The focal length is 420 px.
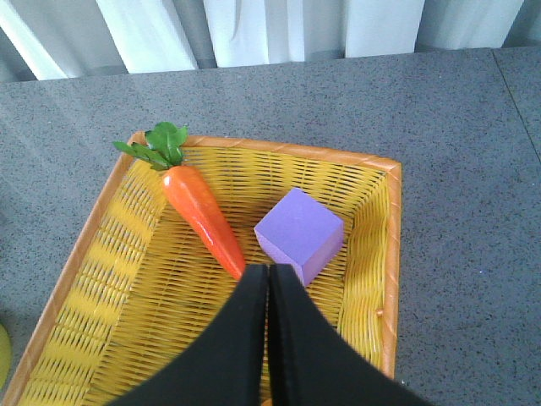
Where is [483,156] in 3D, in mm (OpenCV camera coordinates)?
(250, -43, 488)

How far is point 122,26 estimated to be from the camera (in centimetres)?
54.1

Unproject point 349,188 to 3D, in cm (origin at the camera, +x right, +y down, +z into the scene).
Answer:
(8.6, -0.5, 43.9)

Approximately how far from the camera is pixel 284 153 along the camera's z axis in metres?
0.431

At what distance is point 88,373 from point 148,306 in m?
0.076

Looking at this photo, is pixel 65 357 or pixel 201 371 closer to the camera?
pixel 201 371

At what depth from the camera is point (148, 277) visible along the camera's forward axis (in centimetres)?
43.5

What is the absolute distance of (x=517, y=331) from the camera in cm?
39.0

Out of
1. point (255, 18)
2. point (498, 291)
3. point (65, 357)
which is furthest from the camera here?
point (255, 18)

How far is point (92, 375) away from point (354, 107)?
1.376 feet

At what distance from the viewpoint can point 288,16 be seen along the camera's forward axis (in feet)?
1.741

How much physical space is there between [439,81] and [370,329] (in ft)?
1.168

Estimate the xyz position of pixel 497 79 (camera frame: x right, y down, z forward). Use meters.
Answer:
(0.298, -0.147, 0.544)

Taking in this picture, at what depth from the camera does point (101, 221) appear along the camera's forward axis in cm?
40.4

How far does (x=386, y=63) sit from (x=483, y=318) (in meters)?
0.348

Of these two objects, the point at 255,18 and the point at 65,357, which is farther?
the point at 255,18

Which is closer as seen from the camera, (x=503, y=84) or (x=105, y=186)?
(x=105, y=186)

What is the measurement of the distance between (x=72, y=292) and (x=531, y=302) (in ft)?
1.401

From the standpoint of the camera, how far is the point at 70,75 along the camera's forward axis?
61.2 centimetres

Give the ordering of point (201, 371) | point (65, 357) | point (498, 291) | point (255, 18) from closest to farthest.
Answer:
point (201, 371) → point (65, 357) → point (498, 291) → point (255, 18)

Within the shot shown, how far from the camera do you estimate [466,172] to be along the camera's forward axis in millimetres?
478

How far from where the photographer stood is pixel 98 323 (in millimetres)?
394

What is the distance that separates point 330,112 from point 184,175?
0.730 ft
